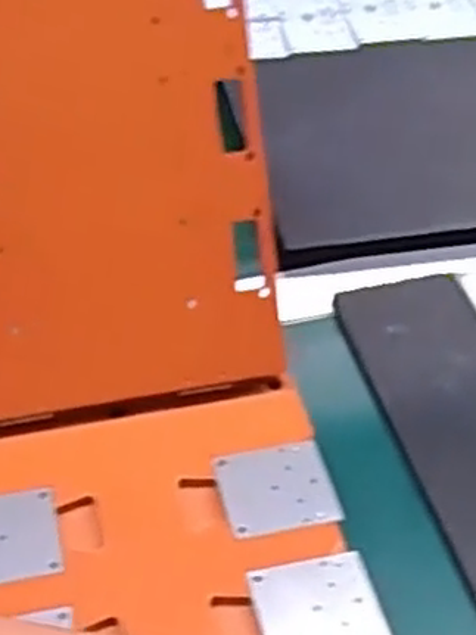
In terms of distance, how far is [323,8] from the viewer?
0.71 meters

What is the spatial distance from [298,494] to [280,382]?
6.4 cm

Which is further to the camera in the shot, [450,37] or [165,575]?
[450,37]

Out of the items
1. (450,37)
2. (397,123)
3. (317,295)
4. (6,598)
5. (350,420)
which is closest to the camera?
(6,598)

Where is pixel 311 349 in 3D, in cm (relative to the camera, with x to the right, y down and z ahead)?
(3.9, 1.8, 51.9)

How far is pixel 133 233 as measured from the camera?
43.3 centimetres

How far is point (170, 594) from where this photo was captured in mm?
384

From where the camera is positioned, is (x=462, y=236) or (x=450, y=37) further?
(x=450, y=37)

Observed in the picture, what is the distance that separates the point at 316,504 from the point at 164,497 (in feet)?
0.21

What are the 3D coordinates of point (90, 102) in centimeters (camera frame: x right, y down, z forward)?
(-6.2, -9.0, 41.9)

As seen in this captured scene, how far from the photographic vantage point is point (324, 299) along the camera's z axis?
1.785 feet

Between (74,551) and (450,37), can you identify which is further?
(450,37)

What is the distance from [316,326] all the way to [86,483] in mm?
174

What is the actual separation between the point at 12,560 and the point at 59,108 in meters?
0.19

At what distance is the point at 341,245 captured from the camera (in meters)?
0.56

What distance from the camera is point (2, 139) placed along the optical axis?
410 mm

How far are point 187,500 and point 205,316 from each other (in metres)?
0.09

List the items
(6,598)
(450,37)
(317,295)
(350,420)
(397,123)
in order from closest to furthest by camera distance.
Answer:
(6,598) < (350,420) < (317,295) < (397,123) < (450,37)

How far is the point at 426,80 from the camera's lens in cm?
66.3

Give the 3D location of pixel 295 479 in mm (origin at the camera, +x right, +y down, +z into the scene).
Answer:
(25, 71, 424)

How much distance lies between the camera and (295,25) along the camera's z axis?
27.54 inches

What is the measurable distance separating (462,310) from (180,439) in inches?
7.50

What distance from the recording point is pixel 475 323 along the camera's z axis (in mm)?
538
